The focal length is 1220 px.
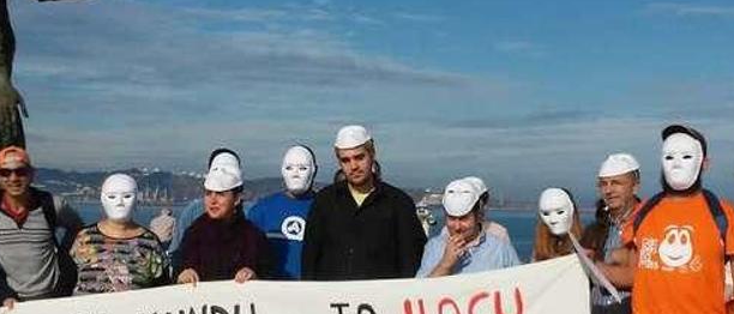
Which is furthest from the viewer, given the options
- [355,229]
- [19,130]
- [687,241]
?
[19,130]

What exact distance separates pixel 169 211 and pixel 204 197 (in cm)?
106

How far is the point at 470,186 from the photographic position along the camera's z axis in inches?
218

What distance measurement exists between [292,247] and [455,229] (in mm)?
1203

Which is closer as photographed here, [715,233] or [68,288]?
[715,233]

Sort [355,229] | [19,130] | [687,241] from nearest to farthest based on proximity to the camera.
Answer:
[687,241] → [355,229] → [19,130]

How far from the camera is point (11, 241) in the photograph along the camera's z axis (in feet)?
19.4

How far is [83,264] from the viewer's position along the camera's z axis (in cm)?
593

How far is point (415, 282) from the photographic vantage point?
544cm

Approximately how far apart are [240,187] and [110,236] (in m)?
0.68

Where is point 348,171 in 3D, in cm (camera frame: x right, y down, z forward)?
(-9, 7, 587)

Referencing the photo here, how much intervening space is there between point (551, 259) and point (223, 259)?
1577mm

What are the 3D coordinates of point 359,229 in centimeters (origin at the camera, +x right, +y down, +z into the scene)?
(-4, 36, 594)

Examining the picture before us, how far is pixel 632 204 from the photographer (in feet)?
18.6

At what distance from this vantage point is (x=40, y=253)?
5.94m

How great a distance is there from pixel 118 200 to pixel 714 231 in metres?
2.76

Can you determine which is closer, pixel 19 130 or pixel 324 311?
pixel 324 311

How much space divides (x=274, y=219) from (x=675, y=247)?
2323 mm

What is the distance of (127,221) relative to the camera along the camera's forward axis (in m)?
5.97

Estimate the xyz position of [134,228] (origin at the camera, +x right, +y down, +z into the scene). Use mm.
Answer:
(-1154, 356, 6035)

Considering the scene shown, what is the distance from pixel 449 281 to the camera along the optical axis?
5423mm

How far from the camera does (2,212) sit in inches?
235

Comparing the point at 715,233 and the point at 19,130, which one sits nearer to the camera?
the point at 715,233
